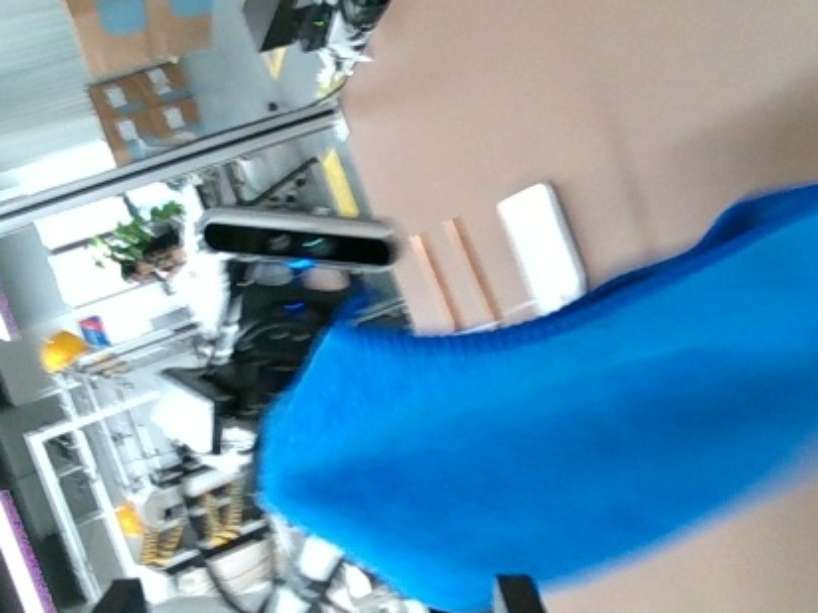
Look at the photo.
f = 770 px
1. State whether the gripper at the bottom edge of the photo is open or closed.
The gripper looks open, with its two fingertips spread apart.
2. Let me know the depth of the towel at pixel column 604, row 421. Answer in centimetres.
27.4cm
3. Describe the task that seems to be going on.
A robot seems to be handling a piece of blue fabric over a tabletop.
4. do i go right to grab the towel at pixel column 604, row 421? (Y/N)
Y
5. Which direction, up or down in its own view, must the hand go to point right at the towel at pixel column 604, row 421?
up
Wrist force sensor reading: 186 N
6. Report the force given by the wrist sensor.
186 N
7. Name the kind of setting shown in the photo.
A robotics lab or workshop
